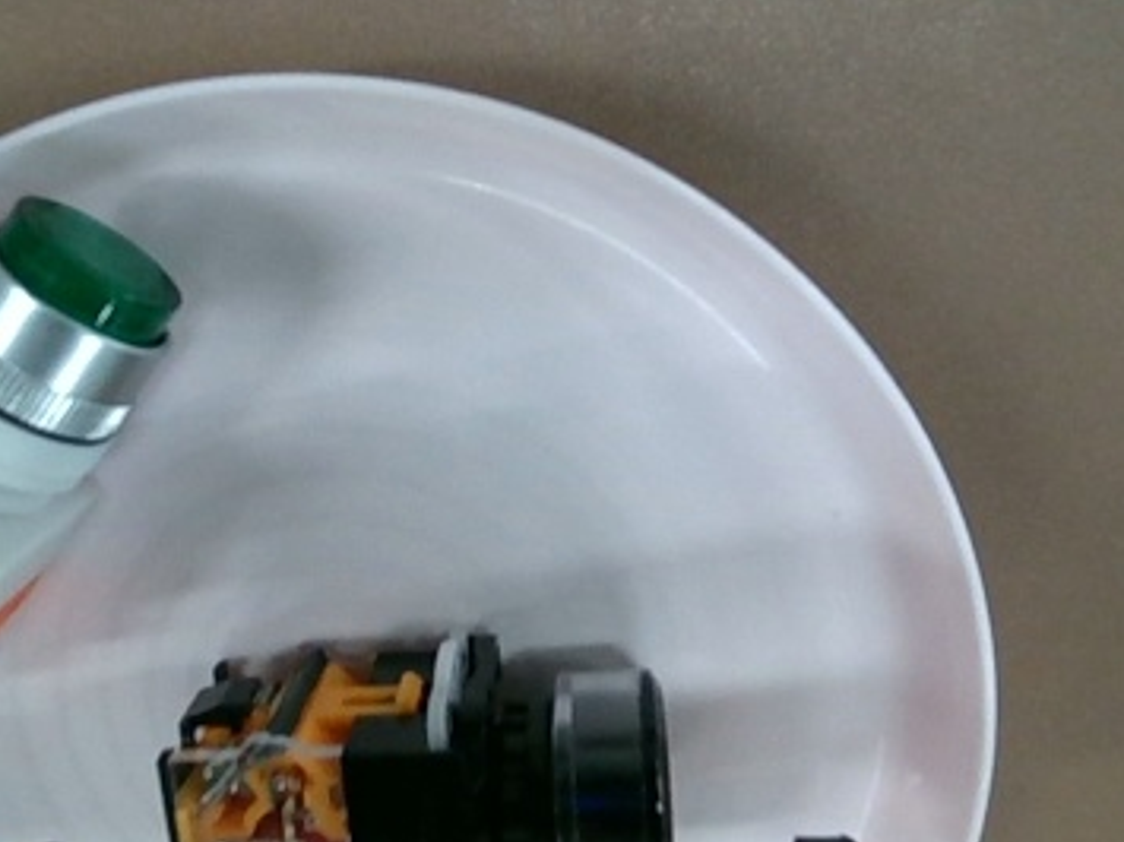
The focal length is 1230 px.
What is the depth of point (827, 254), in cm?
17.0
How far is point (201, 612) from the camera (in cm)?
18.2
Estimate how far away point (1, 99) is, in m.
0.165
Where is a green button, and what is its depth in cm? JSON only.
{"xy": [77, 267], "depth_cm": 14.6}
